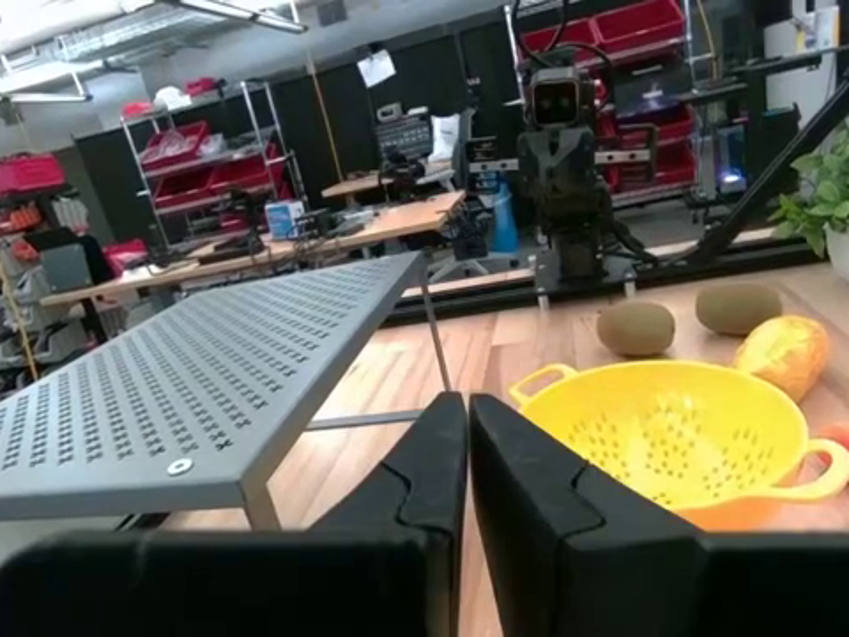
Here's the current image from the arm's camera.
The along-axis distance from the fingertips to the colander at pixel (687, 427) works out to 186 mm.
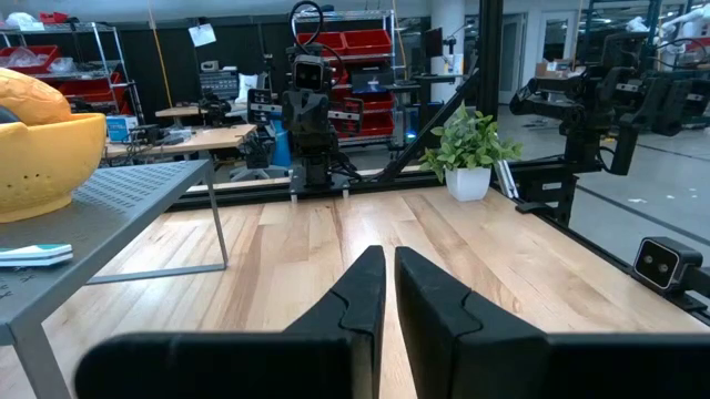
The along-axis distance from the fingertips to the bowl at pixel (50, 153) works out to 158 mm.
